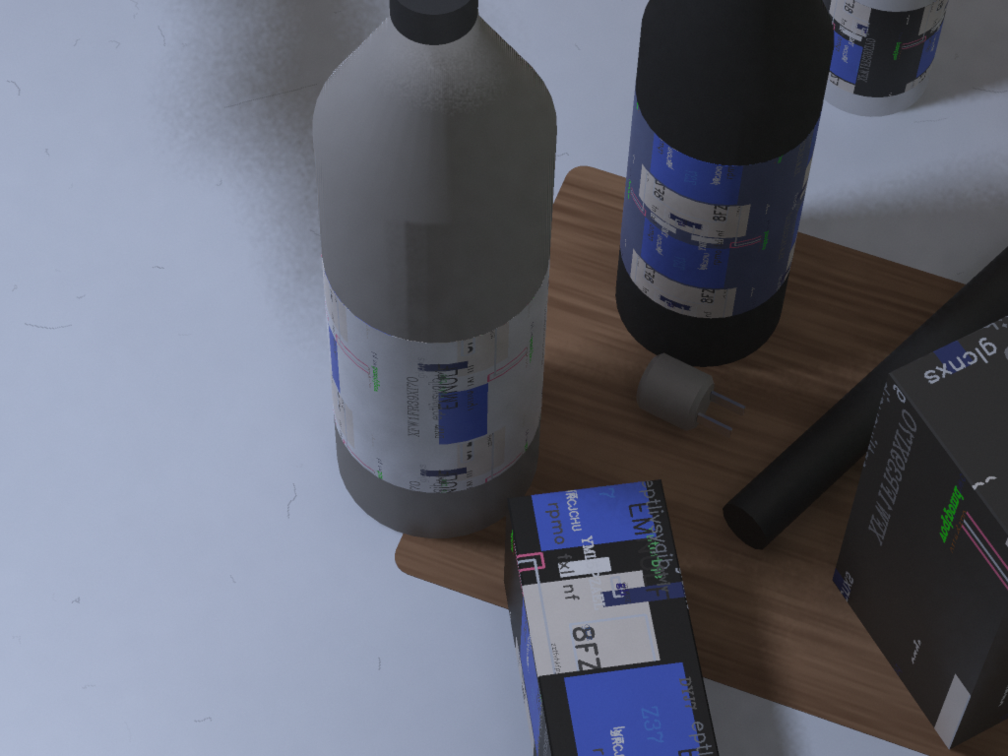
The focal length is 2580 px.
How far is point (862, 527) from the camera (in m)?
1.036
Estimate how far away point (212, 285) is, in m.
1.168
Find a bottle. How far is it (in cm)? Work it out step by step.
Position in the image: (435, 266)
Edge pixels: (323, 269), (548, 269)
Size in the image = 548 - 323 = 225 px
Physical size ~ 8.5 cm
Distance from the camera = focal length * physical size / size in the image = 2580 * 8.5 / 225 = 97.5 cm
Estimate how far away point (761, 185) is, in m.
1.036
